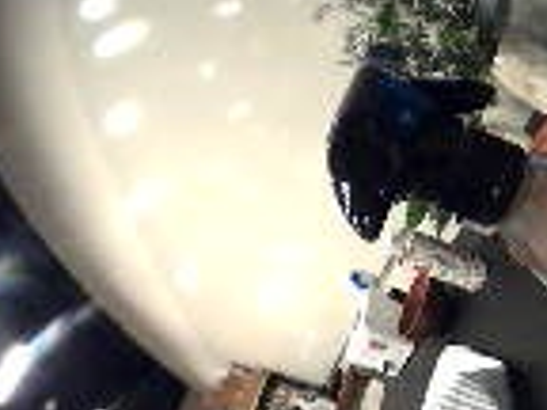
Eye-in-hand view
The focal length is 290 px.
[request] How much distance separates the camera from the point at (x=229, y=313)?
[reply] 1891 mm
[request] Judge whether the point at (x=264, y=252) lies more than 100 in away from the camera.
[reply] no
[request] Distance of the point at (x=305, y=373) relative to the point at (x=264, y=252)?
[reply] 1401 mm
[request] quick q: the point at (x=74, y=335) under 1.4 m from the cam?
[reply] no
